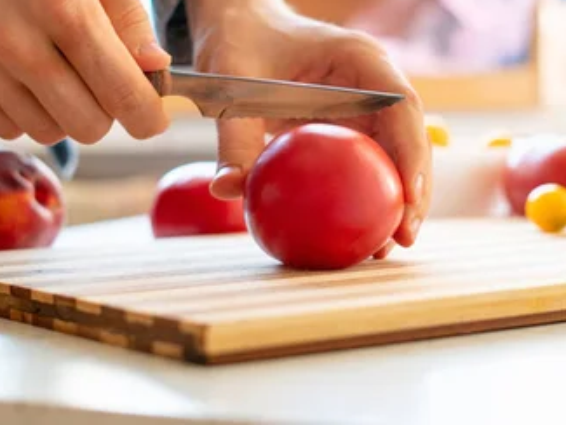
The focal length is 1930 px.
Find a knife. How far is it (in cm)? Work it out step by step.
Location: (267, 96)
Edges: (154, 86), (401, 100)
Span in pixels = √((401 − 154)² + (100 − 86)²) = 247 px
True span ≈ 12.5 cm
Distance from the camera = focal length × true span / span in pixels = 1930 × 12.5 / 247 = 97.7 cm
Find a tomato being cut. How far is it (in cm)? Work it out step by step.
Location: (323, 197)
Edges: (244, 204), (401, 190)
Span in pixels = √((401 − 244)² + (204 − 190)²) = 158 px
True span ≈ 7.8 cm
Distance from the camera = focal length × true span / span in pixels = 1930 × 7.8 / 158 = 95.3 cm
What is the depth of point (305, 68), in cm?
106.7
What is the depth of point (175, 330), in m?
0.817
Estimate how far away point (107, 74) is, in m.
0.898
